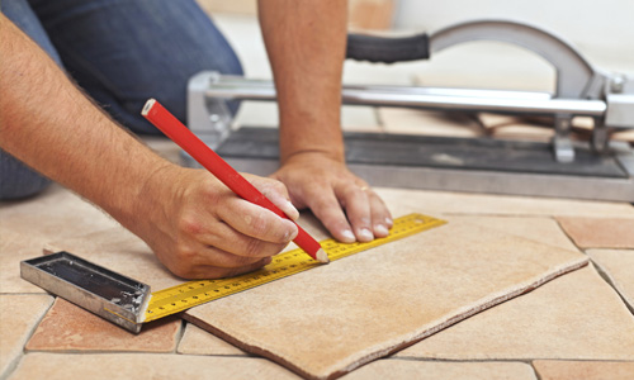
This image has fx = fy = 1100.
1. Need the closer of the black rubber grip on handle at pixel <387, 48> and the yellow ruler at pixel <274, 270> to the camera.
yellow ruler
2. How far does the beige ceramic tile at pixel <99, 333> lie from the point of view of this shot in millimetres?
799
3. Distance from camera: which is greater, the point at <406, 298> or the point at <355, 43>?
point at <355, 43>
